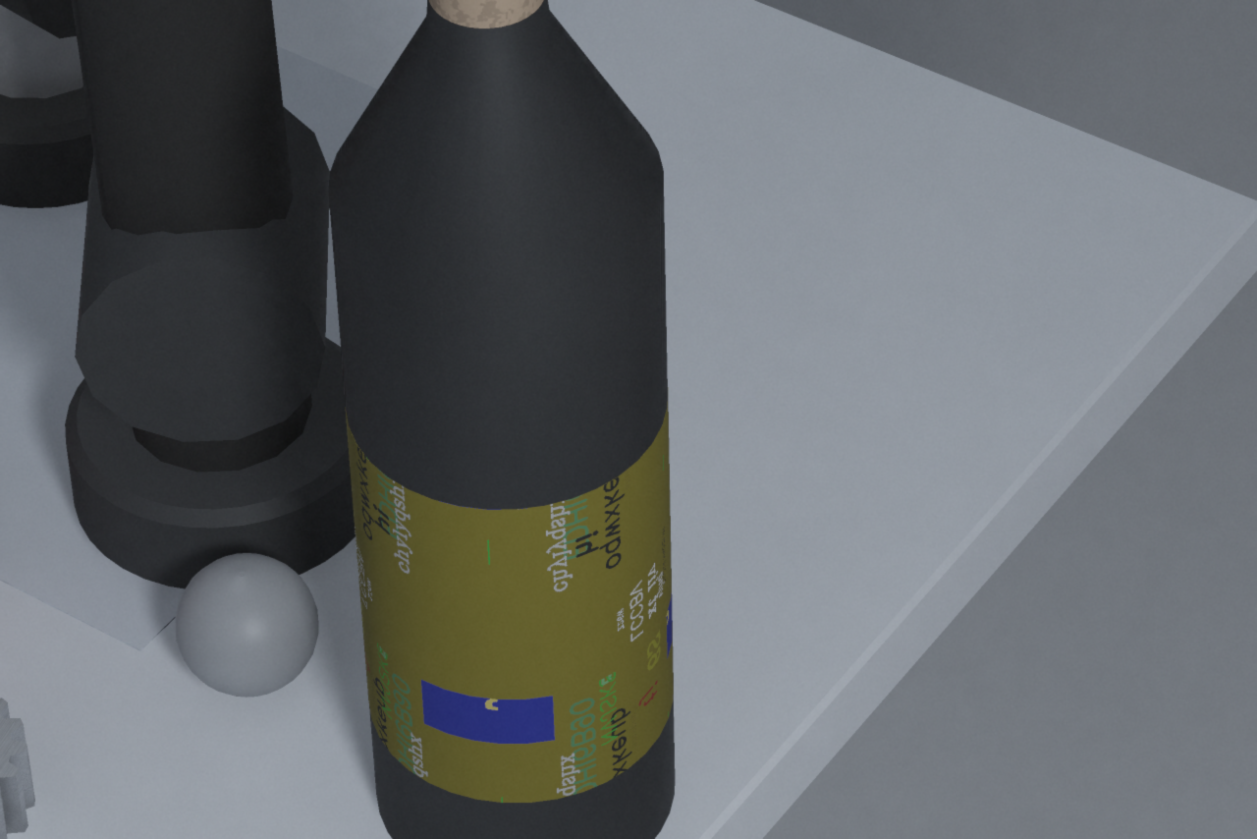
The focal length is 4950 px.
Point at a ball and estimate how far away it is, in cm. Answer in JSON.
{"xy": [246, 625], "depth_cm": 145.5}
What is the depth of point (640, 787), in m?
1.42
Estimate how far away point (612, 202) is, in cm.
127.3
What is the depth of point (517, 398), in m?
1.29
